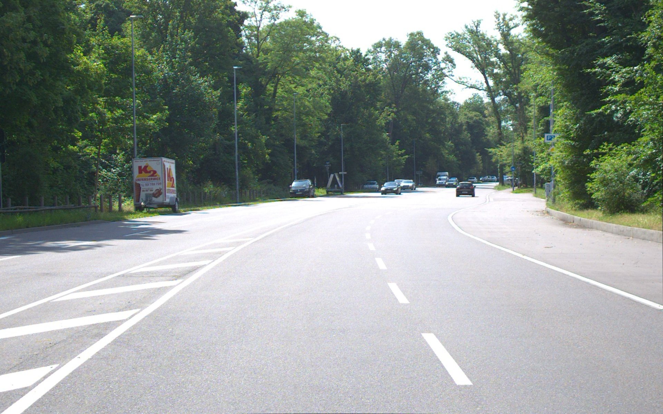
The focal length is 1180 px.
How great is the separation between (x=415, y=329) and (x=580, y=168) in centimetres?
4249

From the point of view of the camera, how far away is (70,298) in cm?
1512

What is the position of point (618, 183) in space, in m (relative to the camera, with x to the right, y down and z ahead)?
(10.54, -0.72, 43.06)

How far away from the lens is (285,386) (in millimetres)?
8912

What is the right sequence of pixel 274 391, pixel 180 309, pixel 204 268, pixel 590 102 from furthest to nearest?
1. pixel 590 102
2. pixel 204 268
3. pixel 180 309
4. pixel 274 391

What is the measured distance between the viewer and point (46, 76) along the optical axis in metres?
40.0

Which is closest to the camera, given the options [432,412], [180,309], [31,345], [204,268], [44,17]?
[432,412]

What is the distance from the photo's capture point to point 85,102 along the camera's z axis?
5290cm

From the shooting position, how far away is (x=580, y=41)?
5142cm

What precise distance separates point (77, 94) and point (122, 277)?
3522 cm

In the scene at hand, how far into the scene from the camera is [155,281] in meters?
17.7

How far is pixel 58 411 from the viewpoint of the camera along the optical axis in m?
7.79

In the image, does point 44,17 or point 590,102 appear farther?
point 590,102

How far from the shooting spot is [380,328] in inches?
494

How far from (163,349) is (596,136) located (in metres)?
43.1

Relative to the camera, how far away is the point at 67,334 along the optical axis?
38.2 feet

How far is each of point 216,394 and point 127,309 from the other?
5658mm

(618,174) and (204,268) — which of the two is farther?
(618,174)

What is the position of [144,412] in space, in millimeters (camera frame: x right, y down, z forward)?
(-1216, 1371, 7787)

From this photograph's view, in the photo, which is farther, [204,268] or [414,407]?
[204,268]

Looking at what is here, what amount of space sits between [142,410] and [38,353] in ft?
8.94

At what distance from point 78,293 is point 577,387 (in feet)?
29.0

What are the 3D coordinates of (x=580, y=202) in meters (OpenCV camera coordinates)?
(11.71, 0.00, 55.08)
